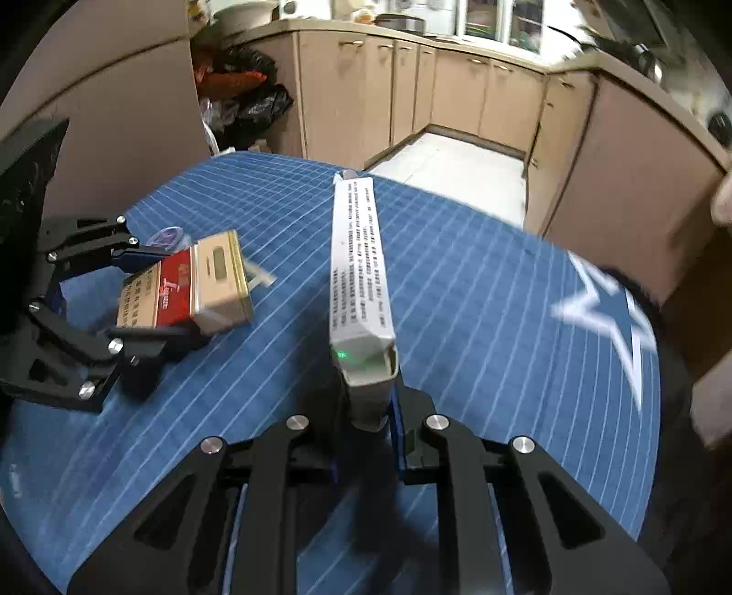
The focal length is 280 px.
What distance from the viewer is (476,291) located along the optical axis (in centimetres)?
17.1

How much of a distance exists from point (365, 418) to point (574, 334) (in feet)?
0.49

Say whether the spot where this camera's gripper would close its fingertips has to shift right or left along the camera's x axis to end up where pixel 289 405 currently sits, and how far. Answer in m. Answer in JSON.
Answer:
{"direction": "left", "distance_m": 0.039}

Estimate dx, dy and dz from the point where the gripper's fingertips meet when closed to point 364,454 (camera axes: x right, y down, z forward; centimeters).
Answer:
(-0.3, 3.1, -1.8)

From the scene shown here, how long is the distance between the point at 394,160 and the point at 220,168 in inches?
54.44

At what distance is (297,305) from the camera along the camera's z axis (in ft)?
0.53

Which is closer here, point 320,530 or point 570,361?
point 320,530

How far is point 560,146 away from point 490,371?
2.723 ft

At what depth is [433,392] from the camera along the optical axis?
0.426 ft

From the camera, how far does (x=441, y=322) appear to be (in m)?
0.16

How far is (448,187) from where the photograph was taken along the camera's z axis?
129.8cm

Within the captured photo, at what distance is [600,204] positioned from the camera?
1.602ft

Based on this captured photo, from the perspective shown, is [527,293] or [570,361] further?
[527,293]

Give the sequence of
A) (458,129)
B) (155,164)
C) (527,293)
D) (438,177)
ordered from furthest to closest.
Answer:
(458,129)
(438,177)
(155,164)
(527,293)

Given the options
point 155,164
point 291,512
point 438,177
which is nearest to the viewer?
point 291,512

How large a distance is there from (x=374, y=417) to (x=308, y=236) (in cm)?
14.8

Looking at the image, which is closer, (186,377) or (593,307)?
(186,377)

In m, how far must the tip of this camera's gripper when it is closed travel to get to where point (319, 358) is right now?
0.03

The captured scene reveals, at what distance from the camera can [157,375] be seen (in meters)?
0.13

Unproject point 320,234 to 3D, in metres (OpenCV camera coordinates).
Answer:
(-0.036, -0.051, 0.205)

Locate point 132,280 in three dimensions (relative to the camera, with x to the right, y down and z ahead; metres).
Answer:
(-0.153, -0.014, 0.134)

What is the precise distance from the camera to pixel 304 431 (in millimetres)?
74

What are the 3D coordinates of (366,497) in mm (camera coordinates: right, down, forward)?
(-1, 83, 99)

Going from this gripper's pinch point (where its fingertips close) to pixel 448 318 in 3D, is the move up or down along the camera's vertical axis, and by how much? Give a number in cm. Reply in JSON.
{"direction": "up", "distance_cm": 2.7}

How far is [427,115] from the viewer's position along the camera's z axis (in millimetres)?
1733

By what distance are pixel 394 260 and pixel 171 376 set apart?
0.16 meters

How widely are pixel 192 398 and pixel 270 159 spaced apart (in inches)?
11.76
